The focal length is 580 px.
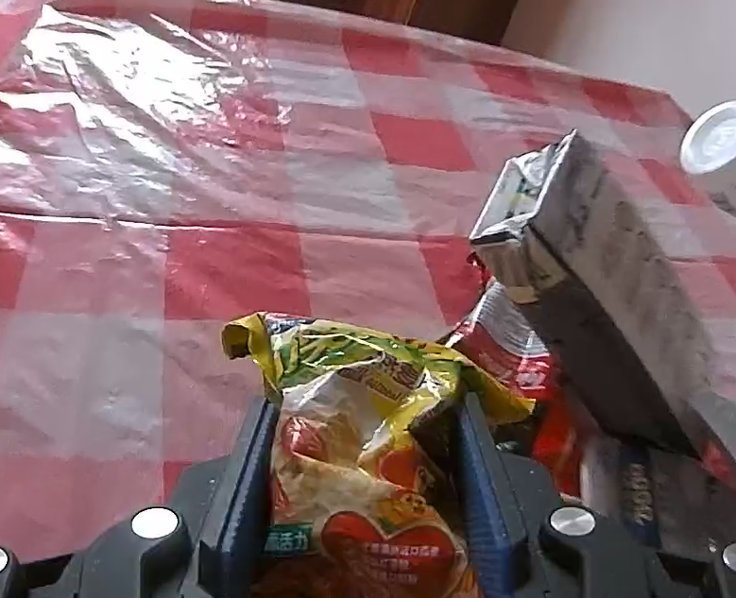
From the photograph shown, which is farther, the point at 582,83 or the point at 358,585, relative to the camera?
the point at 582,83

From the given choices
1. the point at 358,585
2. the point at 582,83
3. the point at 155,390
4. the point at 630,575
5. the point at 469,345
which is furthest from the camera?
the point at 582,83

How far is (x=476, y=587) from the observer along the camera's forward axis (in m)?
0.086

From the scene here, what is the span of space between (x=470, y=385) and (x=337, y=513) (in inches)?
1.83

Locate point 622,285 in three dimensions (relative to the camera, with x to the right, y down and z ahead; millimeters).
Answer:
(83, -4, 177)

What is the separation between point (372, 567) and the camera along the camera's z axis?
0.086 m

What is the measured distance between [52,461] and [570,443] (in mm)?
167

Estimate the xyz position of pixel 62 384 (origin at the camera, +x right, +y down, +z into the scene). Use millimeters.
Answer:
(-99, 29, 170)

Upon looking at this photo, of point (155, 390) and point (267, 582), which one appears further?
point (155, 390)

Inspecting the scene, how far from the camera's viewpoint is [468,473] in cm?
9.8

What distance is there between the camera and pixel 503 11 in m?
1.537

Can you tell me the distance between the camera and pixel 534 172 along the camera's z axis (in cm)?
18.4

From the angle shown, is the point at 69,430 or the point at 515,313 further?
the point at 515,313

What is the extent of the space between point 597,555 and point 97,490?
5.49 inches

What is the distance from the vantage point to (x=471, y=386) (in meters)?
0.124

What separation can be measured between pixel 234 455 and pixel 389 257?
0.562 feet

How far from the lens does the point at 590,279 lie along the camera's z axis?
0.551ft

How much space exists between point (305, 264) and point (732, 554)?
0.646 ft

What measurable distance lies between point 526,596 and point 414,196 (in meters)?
0.243

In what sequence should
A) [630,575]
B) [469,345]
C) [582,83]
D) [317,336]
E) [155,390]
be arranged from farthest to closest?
[582,83]
[469,345]
[155,390]
[317,336]
[630,575]

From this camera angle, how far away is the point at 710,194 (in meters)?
0.155

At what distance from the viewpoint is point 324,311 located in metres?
0.225

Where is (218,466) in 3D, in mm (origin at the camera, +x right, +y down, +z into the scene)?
(-26, 29, 96)
